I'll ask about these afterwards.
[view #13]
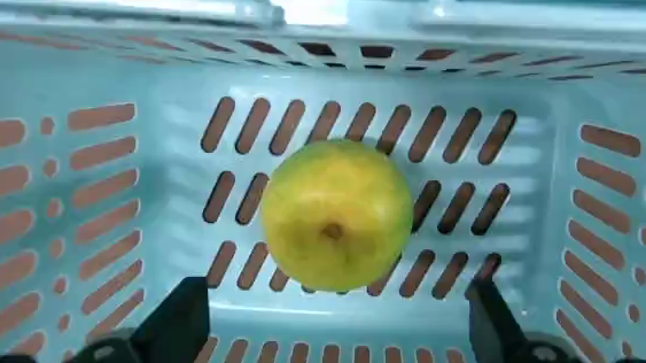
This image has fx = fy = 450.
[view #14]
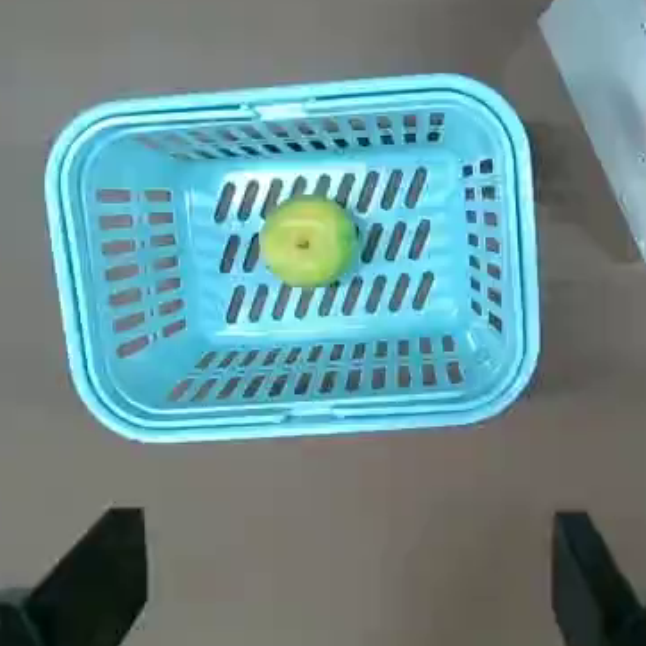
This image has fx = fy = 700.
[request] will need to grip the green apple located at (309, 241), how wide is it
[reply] About 3.1 inches
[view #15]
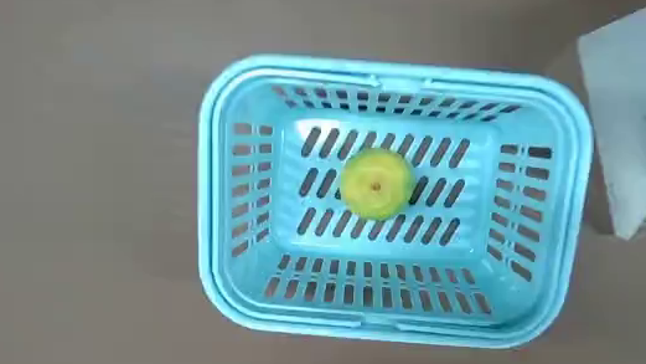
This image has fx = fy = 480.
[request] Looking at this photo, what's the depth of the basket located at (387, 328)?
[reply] About 17.0 inches
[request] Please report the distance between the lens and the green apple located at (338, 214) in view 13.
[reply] About 8.6 inches
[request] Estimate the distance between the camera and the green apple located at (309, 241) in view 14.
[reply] About 22.4 inches
